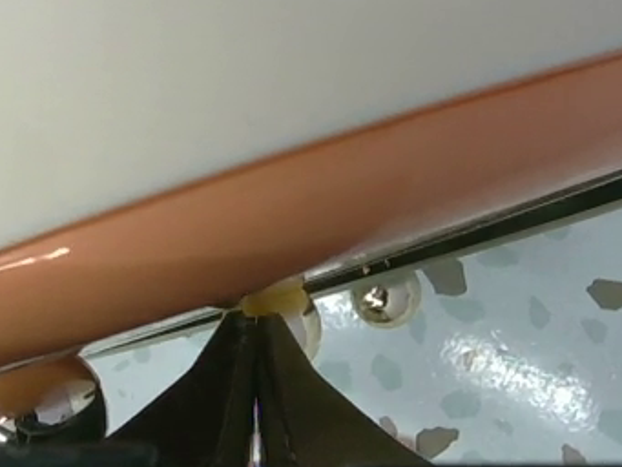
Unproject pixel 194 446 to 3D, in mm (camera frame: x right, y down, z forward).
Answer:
(-13, 24, 79)

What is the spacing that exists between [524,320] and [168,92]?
24.7cm

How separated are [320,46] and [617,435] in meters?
0.259

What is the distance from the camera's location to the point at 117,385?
366 millimetres

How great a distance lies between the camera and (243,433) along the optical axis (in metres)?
0.087

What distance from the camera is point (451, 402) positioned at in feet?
0.959

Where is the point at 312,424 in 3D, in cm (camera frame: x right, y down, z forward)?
(0.0, 2.3, 8.7)

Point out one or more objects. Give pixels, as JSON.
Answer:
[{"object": "small gold knob", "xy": [387, 301]}]

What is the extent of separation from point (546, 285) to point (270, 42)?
0.242m

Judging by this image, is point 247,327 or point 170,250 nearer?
point 170,250

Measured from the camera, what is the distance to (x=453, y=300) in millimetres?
287

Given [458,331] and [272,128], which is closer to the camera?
[272,128]

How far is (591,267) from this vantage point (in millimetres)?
264

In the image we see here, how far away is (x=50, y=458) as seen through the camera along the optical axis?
34 mm

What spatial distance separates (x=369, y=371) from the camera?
30.5 centimetres

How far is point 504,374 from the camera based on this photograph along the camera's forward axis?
28.2 cm

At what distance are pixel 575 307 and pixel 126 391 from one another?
0.723 feet

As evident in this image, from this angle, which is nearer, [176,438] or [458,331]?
[176,438]
